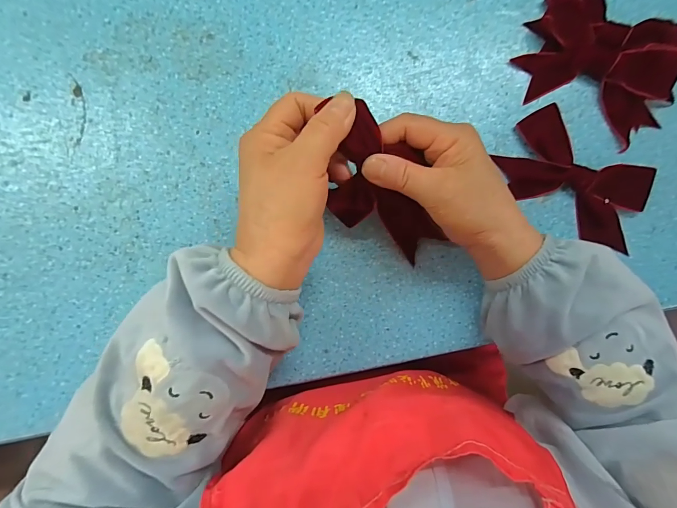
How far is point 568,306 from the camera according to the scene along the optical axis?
242mm

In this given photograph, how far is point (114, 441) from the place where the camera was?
0.763 ft

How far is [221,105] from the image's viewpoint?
1.039ft

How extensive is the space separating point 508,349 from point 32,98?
42.2 cm

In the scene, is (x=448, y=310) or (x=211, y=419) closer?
(x=211, y=419)

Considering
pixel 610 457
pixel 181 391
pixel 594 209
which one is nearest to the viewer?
pixel 181 391

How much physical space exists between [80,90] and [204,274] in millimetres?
216

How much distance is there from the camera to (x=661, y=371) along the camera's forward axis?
0.251m

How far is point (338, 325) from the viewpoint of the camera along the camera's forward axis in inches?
12.61

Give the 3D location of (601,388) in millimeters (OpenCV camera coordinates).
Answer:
(187, 95, 255)

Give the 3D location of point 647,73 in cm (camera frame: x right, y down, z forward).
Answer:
(26.6, -15.6, 29.9)

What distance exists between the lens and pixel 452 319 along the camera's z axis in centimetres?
32.0

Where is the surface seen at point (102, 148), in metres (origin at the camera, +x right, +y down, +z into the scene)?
(-0.188, -0.085, 0.315)

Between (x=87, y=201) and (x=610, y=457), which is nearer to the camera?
(x=610, y=457)

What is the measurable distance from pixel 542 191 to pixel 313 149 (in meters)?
0.215

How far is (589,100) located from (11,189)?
0.490 metres

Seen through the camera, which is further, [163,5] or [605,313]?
[163,5]

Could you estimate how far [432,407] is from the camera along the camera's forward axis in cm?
25.9

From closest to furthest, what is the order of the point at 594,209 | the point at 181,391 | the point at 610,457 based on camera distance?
the point at 181,391
the point at 610,457
the point at 594,209

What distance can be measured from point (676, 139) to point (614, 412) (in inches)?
10.04

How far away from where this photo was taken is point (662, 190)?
31.7cm

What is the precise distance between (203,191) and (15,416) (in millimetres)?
230

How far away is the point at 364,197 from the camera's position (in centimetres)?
27.2
